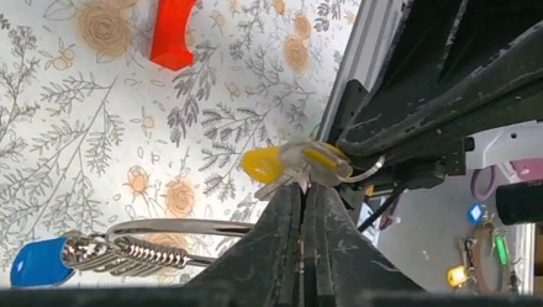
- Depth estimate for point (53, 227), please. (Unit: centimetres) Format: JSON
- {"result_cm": 35.7}
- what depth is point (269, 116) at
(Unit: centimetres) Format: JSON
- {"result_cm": 52.0}
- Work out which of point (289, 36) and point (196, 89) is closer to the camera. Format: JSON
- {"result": "point (196, 89)"}
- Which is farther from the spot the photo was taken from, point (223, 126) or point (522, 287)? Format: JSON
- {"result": "point (522, 287)"}
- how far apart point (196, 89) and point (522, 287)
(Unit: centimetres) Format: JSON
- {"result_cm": 69.8}
